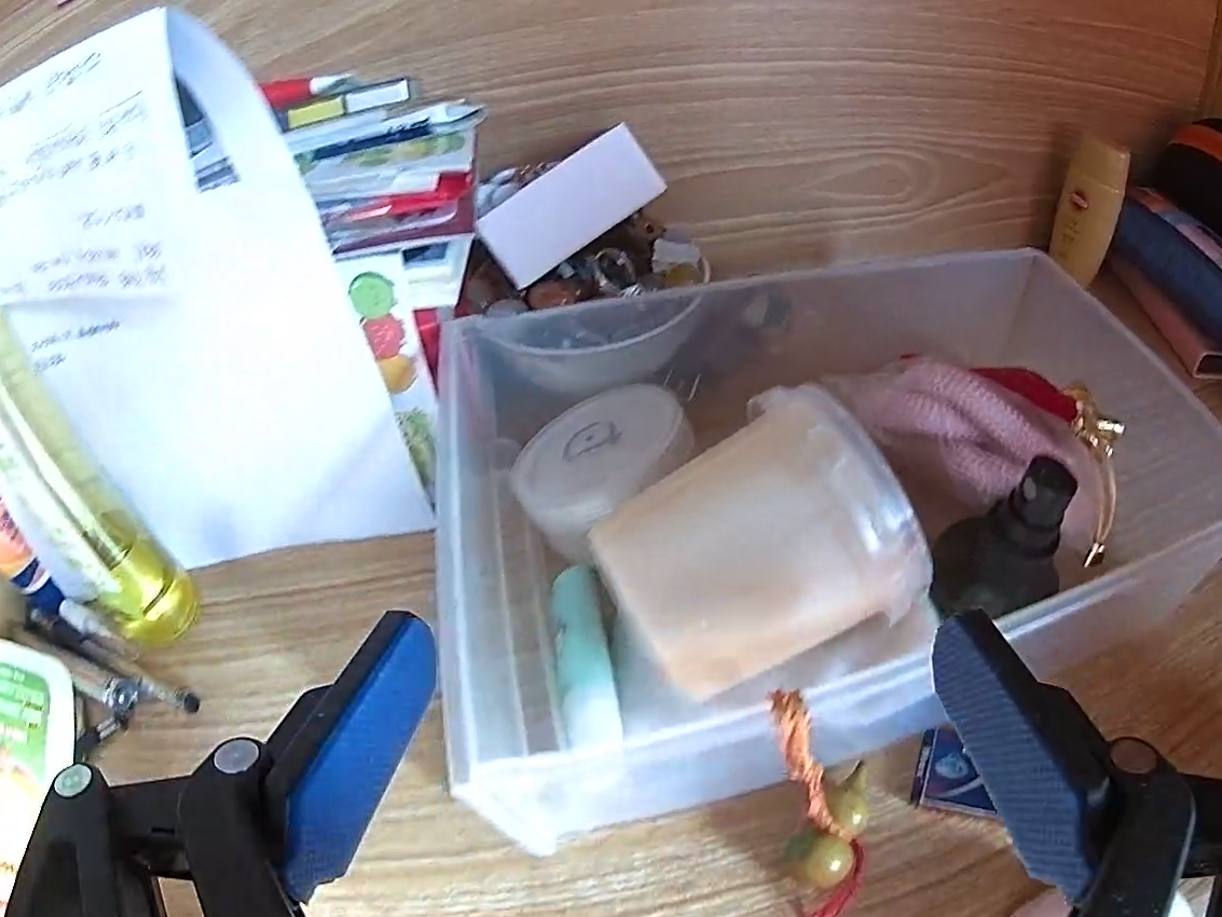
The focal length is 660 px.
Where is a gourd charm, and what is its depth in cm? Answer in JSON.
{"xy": [832, 840], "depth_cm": 15.3}
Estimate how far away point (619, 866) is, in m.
0.163
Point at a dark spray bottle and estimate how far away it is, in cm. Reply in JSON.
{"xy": [1004, 544], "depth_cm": 15.1}
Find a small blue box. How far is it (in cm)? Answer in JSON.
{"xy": [950, 776], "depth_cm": 17.2}
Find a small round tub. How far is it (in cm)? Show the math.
Position in the image: (605, 447)
Opposite edges: (535, 529), (664, 388)
Size in the image = √((664 - 535)² + (529 - 388)²) = 191 px
Physical size ≈ 6.6 cm
Distance from the camera = focal length · physical size / size in the image = 660 · 6.6 / 191 = 22.8 cm
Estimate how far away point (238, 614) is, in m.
0.221
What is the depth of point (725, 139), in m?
0.315
